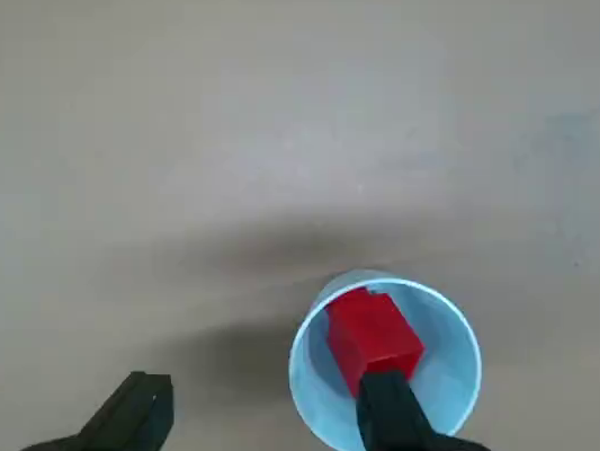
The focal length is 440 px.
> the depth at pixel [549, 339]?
Around 25.1 centimetres.
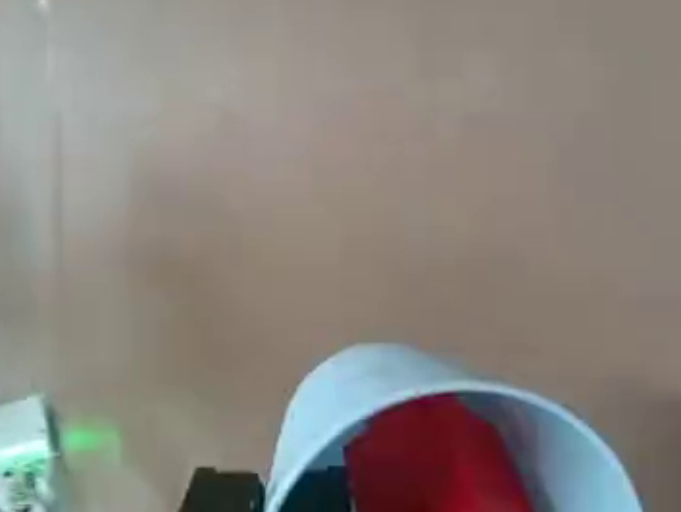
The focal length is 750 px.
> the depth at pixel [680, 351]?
Around 28.3 centimetres.
